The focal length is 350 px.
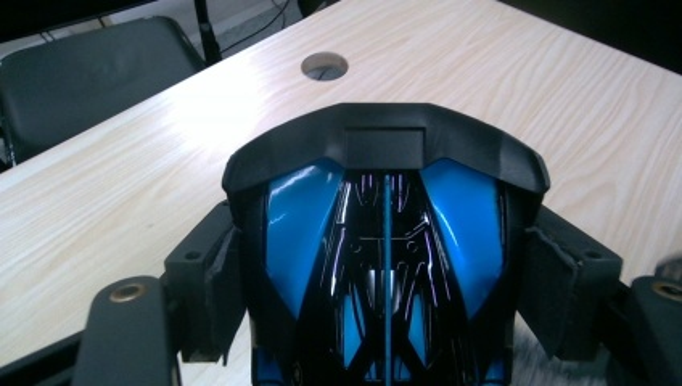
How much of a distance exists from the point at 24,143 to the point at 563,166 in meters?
0.816

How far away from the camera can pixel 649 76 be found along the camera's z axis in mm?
359

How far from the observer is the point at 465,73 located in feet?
1.179

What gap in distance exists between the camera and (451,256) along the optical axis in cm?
7.6

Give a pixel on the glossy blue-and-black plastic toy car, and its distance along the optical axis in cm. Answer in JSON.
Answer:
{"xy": [386, 242], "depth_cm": 7.6}

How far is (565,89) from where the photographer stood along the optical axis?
1.137 feet

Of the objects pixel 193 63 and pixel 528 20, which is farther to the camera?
pixel 193 63

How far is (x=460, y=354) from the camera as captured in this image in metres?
0.078

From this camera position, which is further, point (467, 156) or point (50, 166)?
point (50, 166)

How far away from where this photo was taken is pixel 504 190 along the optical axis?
7.6 cm

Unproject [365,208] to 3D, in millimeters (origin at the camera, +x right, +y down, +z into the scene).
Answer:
(5, 3, 76)

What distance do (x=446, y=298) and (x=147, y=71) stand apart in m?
0.816

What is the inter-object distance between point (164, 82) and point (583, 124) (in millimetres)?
710

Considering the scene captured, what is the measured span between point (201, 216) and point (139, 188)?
61mm

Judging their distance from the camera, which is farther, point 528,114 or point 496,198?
point 528,114

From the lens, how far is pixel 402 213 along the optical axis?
7.5 cm

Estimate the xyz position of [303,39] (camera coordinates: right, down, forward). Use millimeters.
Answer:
(-43, -173, 392)

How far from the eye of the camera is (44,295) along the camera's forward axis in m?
0.229
